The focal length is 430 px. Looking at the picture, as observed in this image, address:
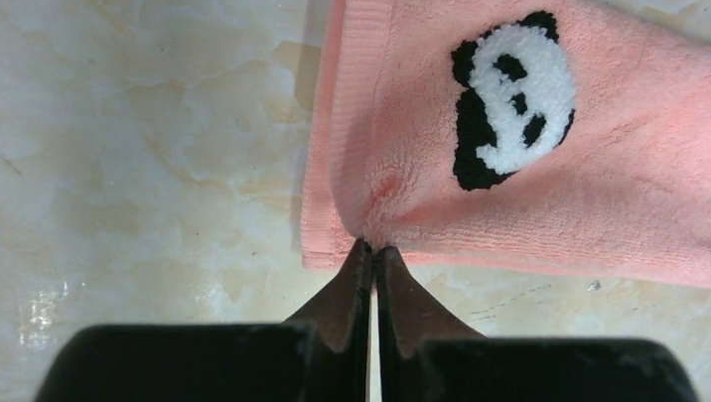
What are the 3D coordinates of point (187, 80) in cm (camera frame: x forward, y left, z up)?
(15.0, 5.8, 4.1)

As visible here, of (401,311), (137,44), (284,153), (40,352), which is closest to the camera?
(401,311)

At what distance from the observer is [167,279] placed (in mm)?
186

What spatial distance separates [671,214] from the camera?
215 mm

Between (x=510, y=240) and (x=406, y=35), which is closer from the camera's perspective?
(x=406, y=35)

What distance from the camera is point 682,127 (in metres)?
0.195

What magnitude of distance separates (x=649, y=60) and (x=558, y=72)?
0.048 m

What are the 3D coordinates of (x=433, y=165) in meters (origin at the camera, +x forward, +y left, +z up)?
(0.161, -0.030, 0.014)

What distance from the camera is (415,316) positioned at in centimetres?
8.3

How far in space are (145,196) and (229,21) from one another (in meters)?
0.073

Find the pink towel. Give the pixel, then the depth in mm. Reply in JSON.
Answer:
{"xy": [641, 176], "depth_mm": 203}

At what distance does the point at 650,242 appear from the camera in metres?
0.216

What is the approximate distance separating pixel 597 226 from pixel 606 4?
100 millimetres

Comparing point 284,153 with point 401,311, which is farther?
point 284,153

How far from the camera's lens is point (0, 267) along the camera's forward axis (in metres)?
0.168

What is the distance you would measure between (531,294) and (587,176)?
0.079 m

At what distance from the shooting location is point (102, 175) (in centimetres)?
15.9

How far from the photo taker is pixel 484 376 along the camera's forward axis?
31 millimetres
